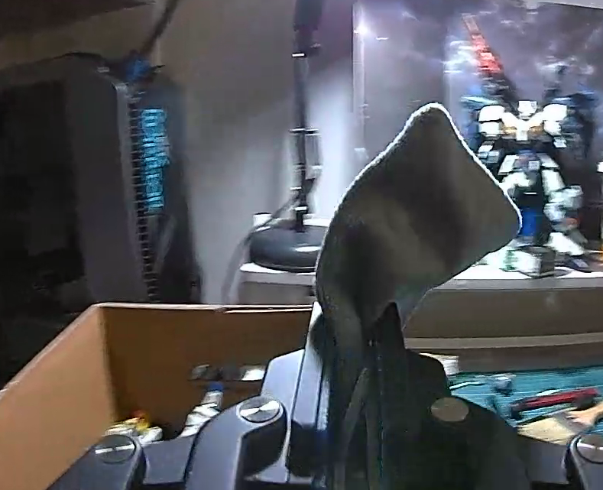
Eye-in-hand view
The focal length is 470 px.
Q1. From the camera's viewpoint, is the surface at (593, 395) closer in than the surface at (45, 308)? (Y/N)
A1. Y.

Q2. What's the straight distance from the surface at (10, 6) over to the surface at (535, 121) in millimetres? Answer in a sentence.
A2. It's about 754mm.

Q3. Which has more distance from the camera: the surface at (229, 39) or the surface at (371, 225)? Answer in a sentence.
A3. I think the surface at (229, 39).

Q4. What's the depth to the surface at (535, 121) in millimetres? Tell me briefly.
A4. About 526mm.

Q5. what's the real distance the surface at (229, 39) to the surface at (476, 397)
In millimetres, please. Tell me briefly.
A5. Roughly 611mm.

Q6. From where this photo was taken, how far away is the surface at (476, 397) in millimetres? Answer in a sentence.
A6. The camera is 530mm from the surface at (476, 397).

Q7. How far back from the lens is the surface at (10, 6) in millimetres? Tell me briefly.
A7. Close to 533mm.

Q8. need distance the surface at (593, 395) to the surface at (45, 308)
In millimetres, please. Answer in a sentence.
A8. It comes to 709mm.

